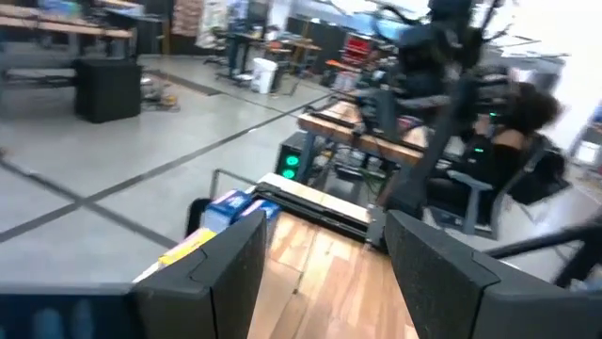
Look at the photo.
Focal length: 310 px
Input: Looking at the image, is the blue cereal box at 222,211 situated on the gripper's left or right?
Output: left
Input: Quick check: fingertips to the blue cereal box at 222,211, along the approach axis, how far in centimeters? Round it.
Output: 30
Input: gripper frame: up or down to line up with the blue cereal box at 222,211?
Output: down
